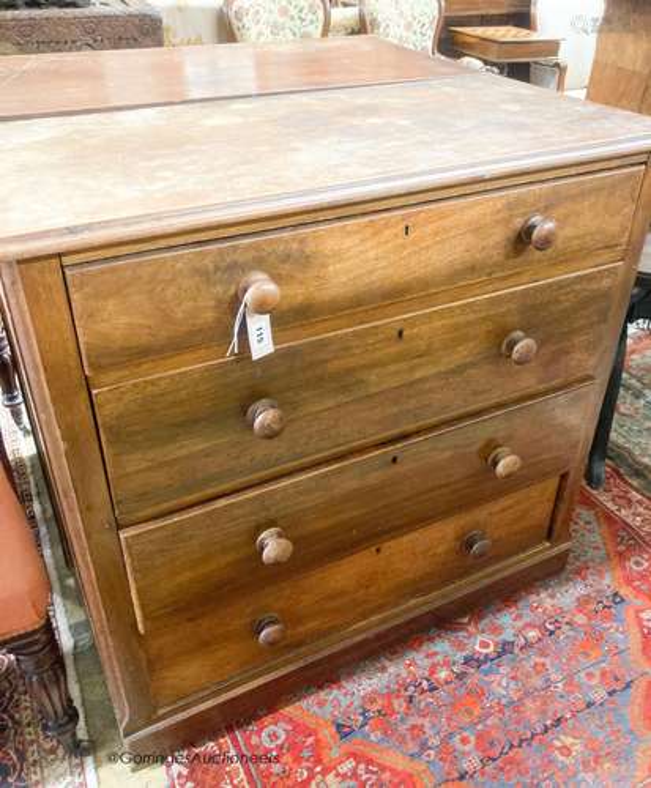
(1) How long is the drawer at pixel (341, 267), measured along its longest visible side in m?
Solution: 0.81 metres
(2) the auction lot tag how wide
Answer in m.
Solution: 0.03 metres
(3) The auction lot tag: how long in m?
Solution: 0.06 metres
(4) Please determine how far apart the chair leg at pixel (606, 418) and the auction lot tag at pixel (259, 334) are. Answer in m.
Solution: 1.15 metres
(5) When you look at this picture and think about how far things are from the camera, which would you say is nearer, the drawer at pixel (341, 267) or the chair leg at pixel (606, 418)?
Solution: the drawer
